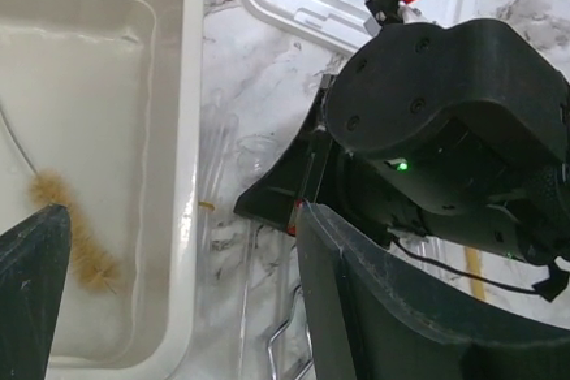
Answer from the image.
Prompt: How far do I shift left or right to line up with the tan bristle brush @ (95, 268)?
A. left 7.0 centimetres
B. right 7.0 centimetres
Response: A. left 7.0 centimetres

